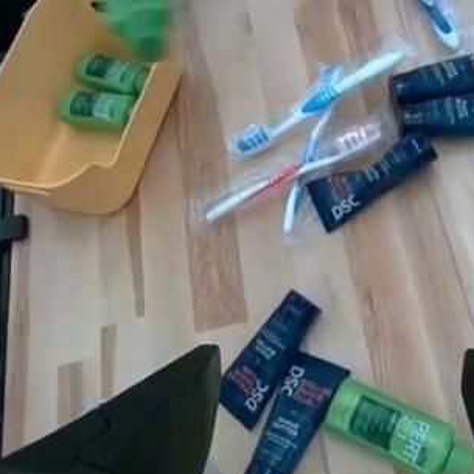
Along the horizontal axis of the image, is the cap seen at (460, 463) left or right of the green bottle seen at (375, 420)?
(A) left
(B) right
B
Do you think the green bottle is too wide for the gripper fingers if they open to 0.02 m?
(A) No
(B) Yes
B
